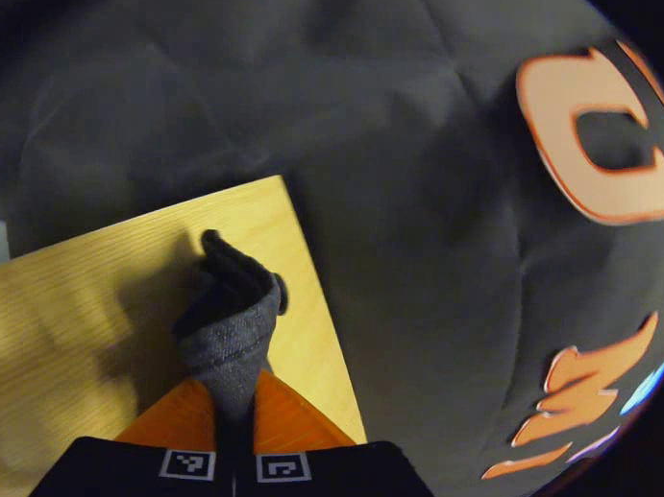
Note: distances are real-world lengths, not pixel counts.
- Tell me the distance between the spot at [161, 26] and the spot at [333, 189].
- 14.1 in
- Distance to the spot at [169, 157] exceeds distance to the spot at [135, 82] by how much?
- 3.8 in
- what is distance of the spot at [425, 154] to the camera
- 15.5 in
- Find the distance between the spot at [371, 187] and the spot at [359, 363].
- 13.8 in
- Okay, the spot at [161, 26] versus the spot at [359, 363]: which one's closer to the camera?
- The spot at [161, 26]
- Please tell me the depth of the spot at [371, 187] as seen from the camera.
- 17.0 in
